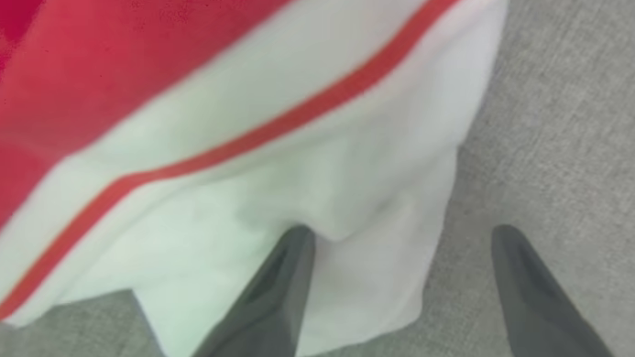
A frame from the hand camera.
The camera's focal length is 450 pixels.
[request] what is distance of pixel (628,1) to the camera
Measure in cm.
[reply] Estimated at 10.4 centimetres.
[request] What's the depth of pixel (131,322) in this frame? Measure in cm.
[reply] Depth: 11.7 centimetres.
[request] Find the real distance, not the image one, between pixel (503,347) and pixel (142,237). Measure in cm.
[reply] Just about 9.4 centimetres.
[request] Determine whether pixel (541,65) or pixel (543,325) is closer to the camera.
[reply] The closer one is pixel (543,325).
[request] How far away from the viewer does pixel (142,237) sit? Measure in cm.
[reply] It's 10.9 centimetres away.
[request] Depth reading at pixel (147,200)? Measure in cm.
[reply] Its depth is about 10.7 centimetres.
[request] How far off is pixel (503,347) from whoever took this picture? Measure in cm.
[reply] Approximately 11.3 centimetres.
